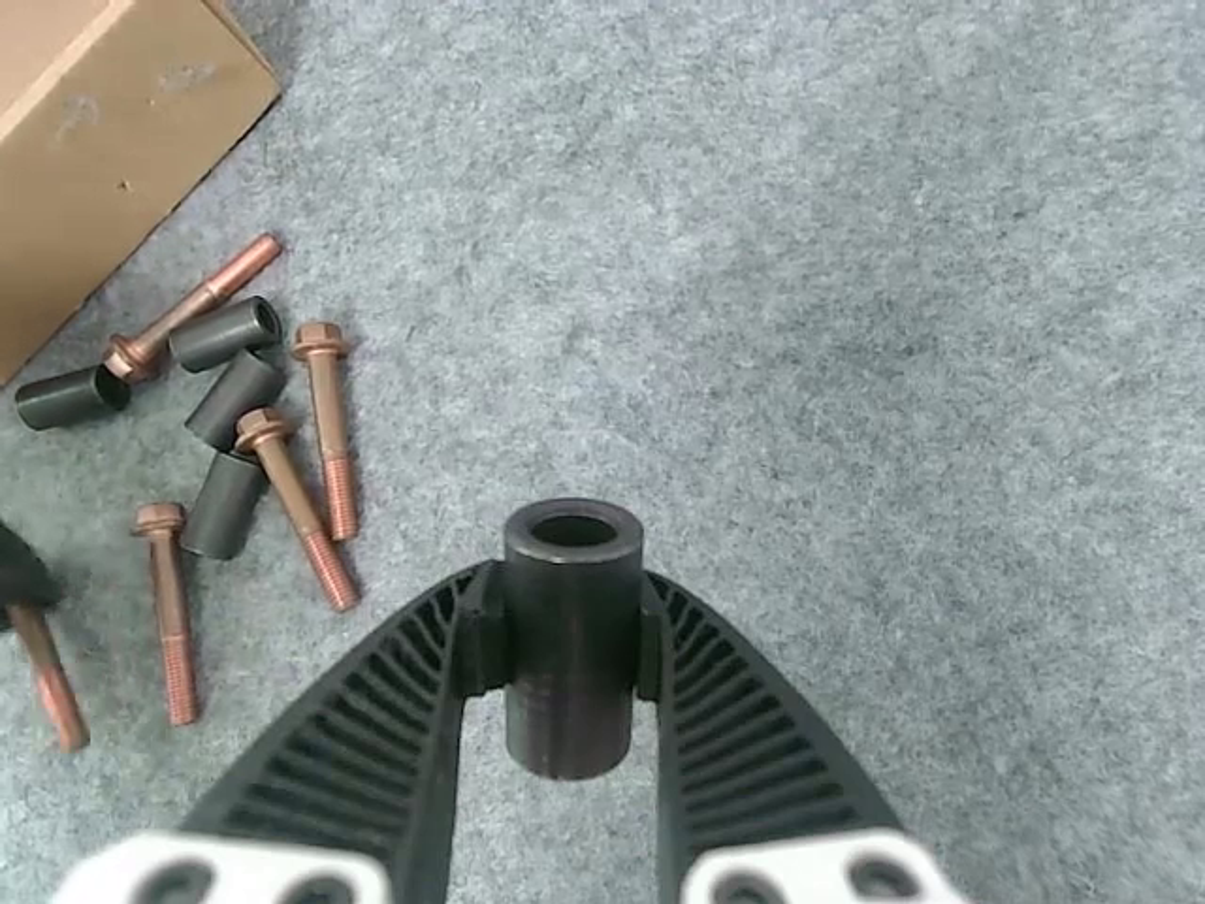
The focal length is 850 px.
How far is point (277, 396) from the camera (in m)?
0.307
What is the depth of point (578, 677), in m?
0.123
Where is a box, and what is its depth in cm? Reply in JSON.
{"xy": [127, 95], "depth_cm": 28.5}
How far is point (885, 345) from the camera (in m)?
0.269
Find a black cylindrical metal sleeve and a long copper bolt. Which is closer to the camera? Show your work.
Black cylindrical metal sleeve: pixel (575, 550), depth: about 11.9 cm
Long copper bolt: pixel (260, 428), depth: about 28.8 cm
Compare the depths: 11.9 < 28.8
Closer to the camera: black cylindrical metal sleeve
